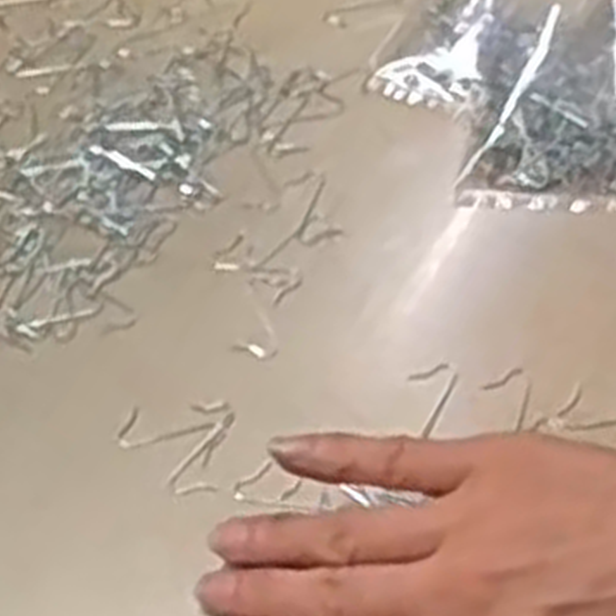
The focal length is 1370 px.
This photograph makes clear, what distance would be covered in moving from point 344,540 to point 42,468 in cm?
11.6

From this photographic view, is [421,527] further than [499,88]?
No

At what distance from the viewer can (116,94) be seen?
1.826ft

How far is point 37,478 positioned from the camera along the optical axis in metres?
0.450

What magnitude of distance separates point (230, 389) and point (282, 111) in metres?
0.132

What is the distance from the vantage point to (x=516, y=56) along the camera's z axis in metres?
0.529

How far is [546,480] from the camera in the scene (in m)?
0.366

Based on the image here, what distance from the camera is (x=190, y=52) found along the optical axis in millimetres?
569

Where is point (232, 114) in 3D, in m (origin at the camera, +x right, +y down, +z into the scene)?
(-0.030, -0.077, 0.545)

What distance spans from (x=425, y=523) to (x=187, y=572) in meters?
0.083

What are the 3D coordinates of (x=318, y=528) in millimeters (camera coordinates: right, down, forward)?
(3, 64, 399)

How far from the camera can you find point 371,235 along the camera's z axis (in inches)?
19.59

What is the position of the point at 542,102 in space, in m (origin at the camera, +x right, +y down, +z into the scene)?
(0.089, -0.078, 0.515)

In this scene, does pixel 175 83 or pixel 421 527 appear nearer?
pixel 421 527

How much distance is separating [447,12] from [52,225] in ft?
0.604

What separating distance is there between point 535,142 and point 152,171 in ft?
0.477

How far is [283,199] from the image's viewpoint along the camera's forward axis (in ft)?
1.691

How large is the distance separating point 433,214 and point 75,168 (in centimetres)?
14.1

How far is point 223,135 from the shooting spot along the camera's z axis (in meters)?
0.537

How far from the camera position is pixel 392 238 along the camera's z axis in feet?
1.629
